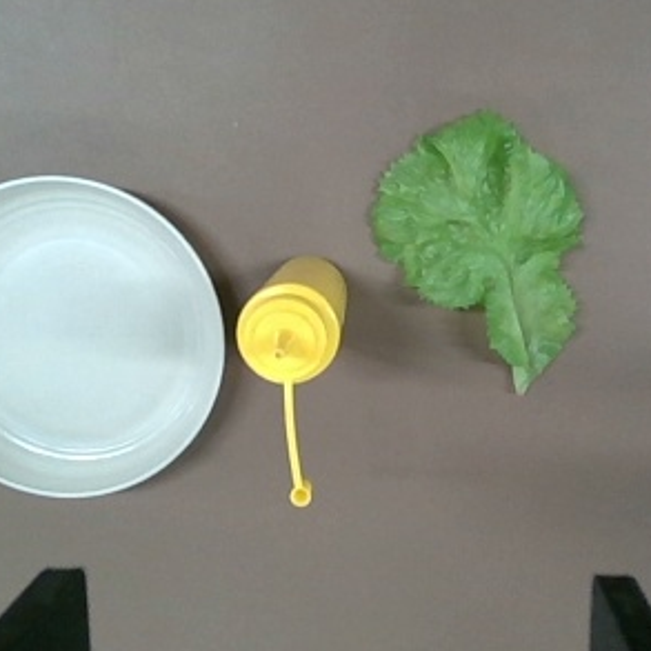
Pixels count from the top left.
1. Hey, quick question: would the green lettuce leaf be too wide for the gripper if the fingers open to 11 inches? Answer yes or no.
No.
2. In the picture, would the green lettuce leaf be moved right or left to get to the yellow squeeze bottle?
left
3. Image-space vertical direction needed to move the yellow squeeze bottle onto the green lettuce leaf: up or down?
up
